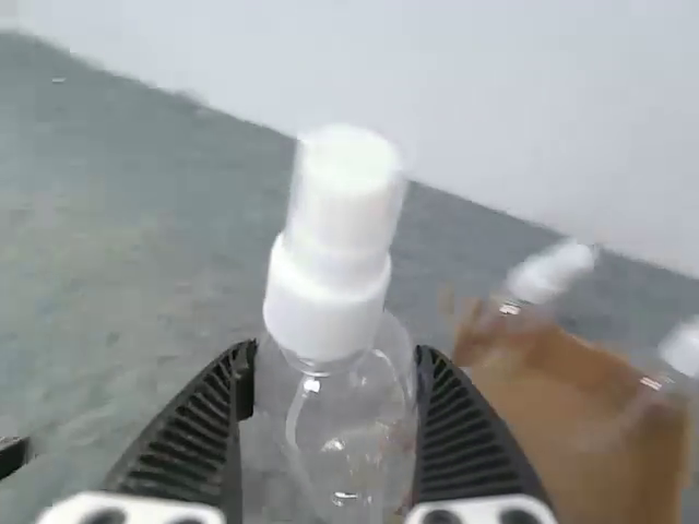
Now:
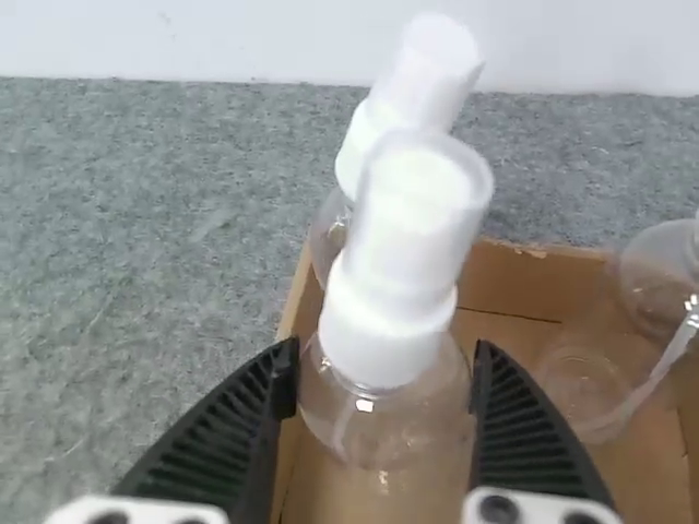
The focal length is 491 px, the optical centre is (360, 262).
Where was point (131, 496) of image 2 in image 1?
on the gripper
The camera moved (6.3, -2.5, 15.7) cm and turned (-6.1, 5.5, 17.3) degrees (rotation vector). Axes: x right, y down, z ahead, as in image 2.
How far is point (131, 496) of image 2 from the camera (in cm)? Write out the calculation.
In image 1: it moves with the camera, so can't triangulate
Estimated depth ≈ 8.0 cm
